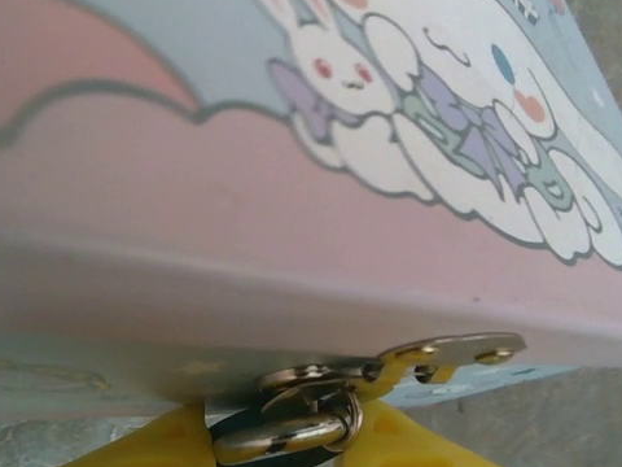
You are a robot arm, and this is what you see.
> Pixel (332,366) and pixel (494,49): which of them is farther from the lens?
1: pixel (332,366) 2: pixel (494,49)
2
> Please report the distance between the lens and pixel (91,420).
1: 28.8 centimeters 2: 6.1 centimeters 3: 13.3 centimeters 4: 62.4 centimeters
3
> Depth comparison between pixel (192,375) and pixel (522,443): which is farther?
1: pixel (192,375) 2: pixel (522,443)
2
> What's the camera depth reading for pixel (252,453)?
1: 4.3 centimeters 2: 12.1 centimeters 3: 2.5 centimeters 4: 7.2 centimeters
4
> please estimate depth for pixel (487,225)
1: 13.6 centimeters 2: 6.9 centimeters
2
